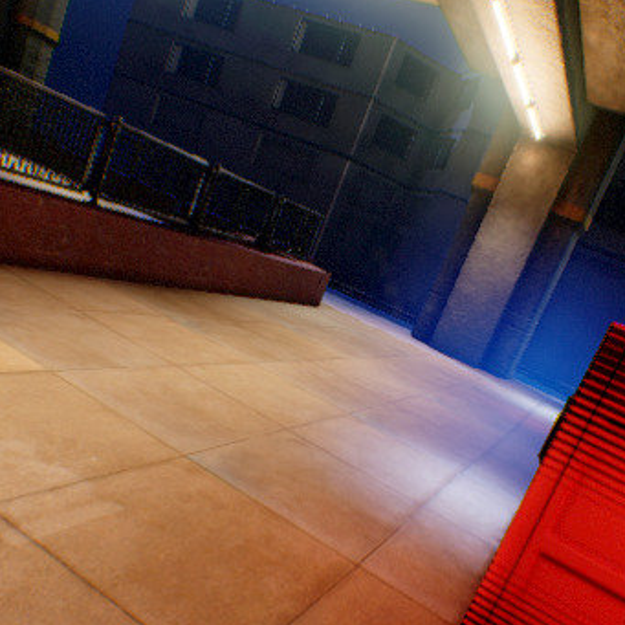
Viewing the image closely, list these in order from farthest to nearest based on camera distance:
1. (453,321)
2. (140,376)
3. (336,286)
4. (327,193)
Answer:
(327,193), (336,286), (453,321), (140,376)

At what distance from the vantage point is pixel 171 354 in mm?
6694

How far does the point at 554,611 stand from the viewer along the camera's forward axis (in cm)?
264

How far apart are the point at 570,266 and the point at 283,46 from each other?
61.6ft

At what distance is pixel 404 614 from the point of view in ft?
10.8

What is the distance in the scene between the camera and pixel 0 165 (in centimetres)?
799

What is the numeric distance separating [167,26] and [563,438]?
38490mm

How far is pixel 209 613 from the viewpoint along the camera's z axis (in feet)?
9.13

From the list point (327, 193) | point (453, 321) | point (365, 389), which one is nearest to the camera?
point (365, 389)

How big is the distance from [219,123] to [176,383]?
30617mm

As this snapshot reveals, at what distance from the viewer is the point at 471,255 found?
52.5 ft

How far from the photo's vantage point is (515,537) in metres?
2.75

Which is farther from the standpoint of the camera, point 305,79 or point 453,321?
point 305,79

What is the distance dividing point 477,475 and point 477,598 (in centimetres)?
385

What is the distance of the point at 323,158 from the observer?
1225 inches

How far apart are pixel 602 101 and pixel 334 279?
721 inches

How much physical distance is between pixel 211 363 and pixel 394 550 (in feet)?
11.6

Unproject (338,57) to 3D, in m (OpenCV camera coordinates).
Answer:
(1.48, -12.62, 31.17)

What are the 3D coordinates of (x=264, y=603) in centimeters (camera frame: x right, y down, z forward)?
(-25, 155, 298)

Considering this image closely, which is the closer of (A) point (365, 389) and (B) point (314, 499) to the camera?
(B) point (314, 499)

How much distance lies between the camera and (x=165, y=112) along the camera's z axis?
3638cm

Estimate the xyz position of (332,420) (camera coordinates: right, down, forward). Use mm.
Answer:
(247, 1241, 6506)

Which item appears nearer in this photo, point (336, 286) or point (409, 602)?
point (409, 602)
